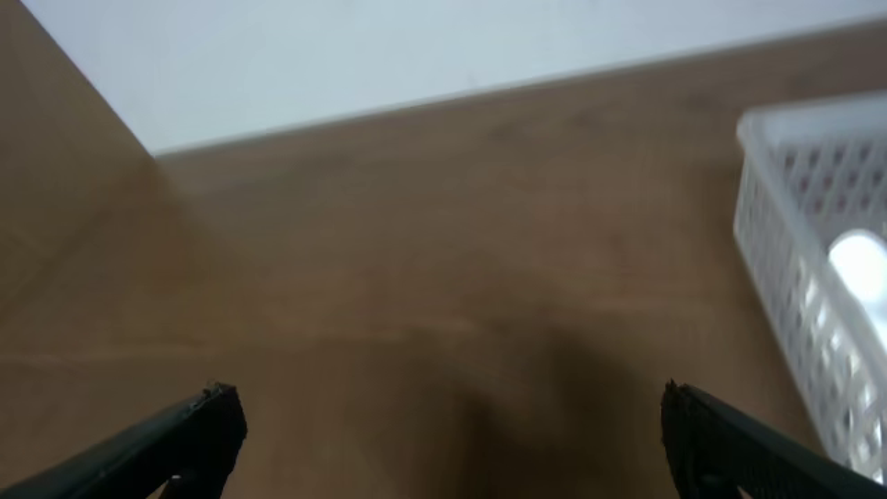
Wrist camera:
> With respect to the gripper, is the white perforated plastic tray located at (814, 143) located on the left or on the right?
right
> If I'm looking through this camera, how far away is the white perforated plastic tray located at (814, 143)? Use cm. Leave out the unit.
27.3
